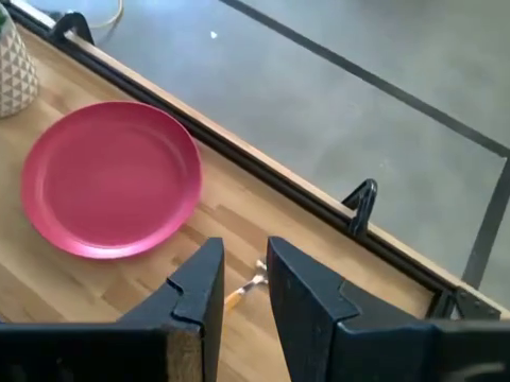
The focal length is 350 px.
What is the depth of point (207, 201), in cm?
52.1
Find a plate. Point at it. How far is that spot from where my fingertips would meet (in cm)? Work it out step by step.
Where the fingertips would meet: pixel (248, 251), depth ~ 10.9 cm
Plate: pixel (111, 187), depth ~ 51.6 cm
Ahead = object depth - fingertip depth = 51.6 - 10.9 = 40.7 cm
Right of the fingertips ~ -16.7 cm
Down from the fingertips ~ -2.6 cm
Distance = sqrt(ahead**2 + right**2 + down**2) = sqrt(40.7**2 + (-16.7)**2 + (-2.6)**2) = 44.1 cm
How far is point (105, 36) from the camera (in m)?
1.80
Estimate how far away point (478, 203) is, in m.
1.55
